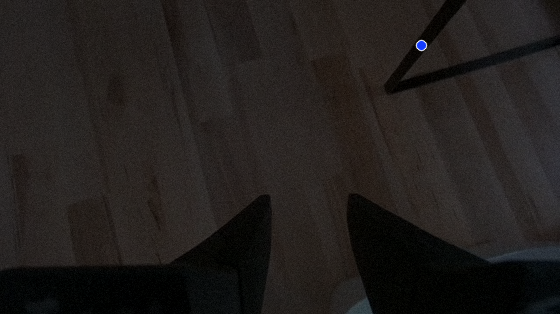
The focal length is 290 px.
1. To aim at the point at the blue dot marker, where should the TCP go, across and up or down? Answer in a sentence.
For the TCP to aim directly at the point at the blue dot marker, the required in-plane correction is 8.6 cm to the right and 6.1 cm up.
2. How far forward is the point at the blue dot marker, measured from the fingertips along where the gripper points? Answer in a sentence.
The approach-axis offset between the TCP and the point at the blue dot marker is 12.4 cm.
